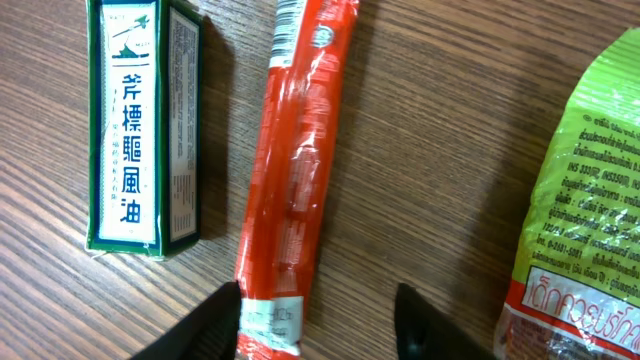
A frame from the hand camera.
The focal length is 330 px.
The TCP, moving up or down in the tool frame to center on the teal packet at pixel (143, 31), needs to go 71 mm up.
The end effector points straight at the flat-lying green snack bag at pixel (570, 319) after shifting 72 mm right and 3 mm down.
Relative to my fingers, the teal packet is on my left.
